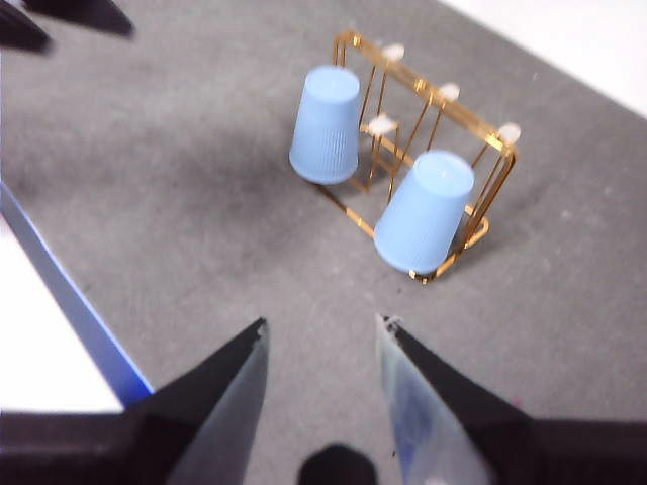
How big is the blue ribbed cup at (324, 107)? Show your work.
True size: about 12.5 cm
Endpoints: (322, 183), (326, 66)
Size in pixels = sqrt((326 - 322)^2 + (183 - 66)^2) = 117 px
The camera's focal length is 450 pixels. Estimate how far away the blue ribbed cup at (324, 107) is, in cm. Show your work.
Depth = focal length * true size / size in pixels = 450 * 12.5 / 117 = 48.1 cm
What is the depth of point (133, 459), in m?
0.052
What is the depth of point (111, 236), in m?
0.508
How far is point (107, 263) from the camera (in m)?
0.490
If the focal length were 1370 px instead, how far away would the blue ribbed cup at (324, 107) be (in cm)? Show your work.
Depth = focal length * true size / size in pixels = 1370 * 12.5 / 117 = 146.4 cm
